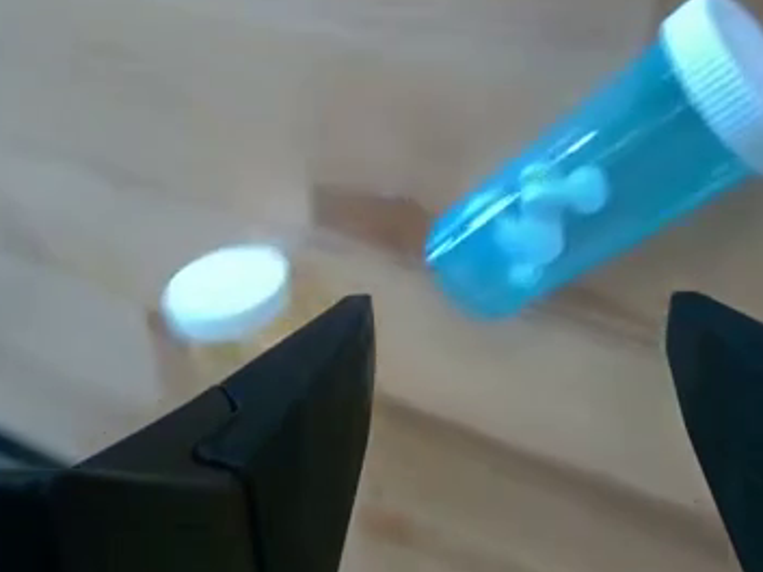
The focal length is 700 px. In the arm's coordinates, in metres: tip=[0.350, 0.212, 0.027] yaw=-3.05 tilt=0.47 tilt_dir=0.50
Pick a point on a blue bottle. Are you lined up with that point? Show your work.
Blue bottle: pixel (614, 158)
Where the gripper would land: (566, 264)
Error right in the image ≈ 0.006 m
Error up in the image ≈ 0.023 m
Image right, in the arm's axes = (cos(yaw), sin(yaw)) = (cos(-3.05), sin(-3.05)) = (-0.996, -0.091)
Image up, in the arm's axes = (-sin(yaw), cos(yaw)) = (0.091, -0.996)
Move = error right × image right + error up × image up = 0.006 × (-0.996, -0.091) + 0.023 × (0.091, -0.996) = (-0.004, -0.023) m
Goal = tip + move = (0.350, 0.212) + (-0.004, -0.023) = (0.346, 0.189) m
Length of the move = √((-0.004)² + (-0.023)²) = 0.023 m
Lined up (within 0.02 m)? 0.023 ≥ 0.02, so no
